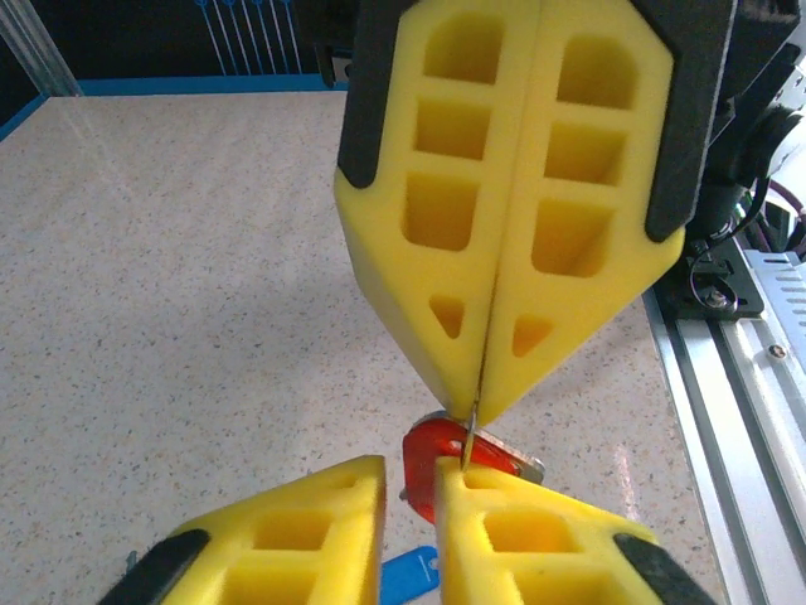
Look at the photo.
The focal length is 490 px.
Q1. need to line up on the red key at [440, 451], how much each way
Round it.
A1. right 1 cm, then up 1 cm

Q2. Relative to the gripper's current aim, how far over and up or down is the blue key at [406, 581]? Round it.
A2. left 0 cm, then down 18 cm

Q3. How far should the end effector advance along its axis to be level with the blue key at [406, 581]? Round it.
A3. 10 cm

